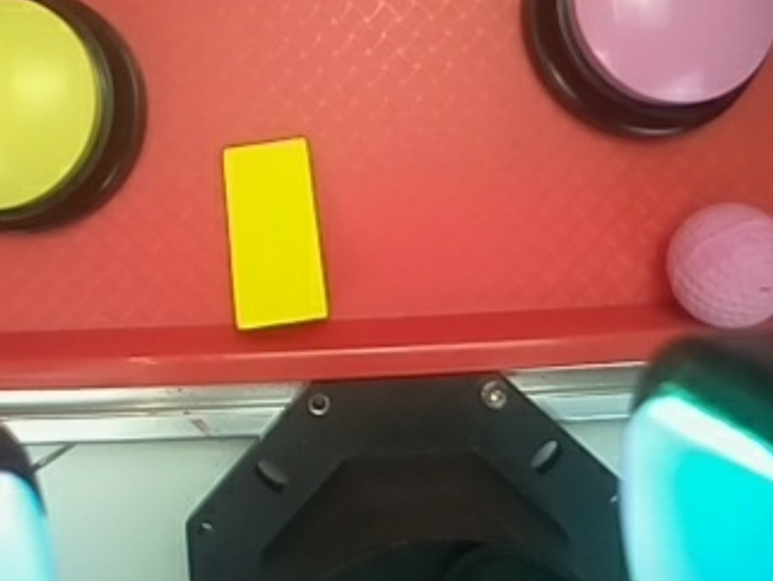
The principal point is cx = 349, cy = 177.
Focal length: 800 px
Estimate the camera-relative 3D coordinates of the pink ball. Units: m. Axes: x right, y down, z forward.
0.120, 0.028, 0.248
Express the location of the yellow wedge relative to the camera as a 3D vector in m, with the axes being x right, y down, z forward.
-0.025, 0.017, 0.262
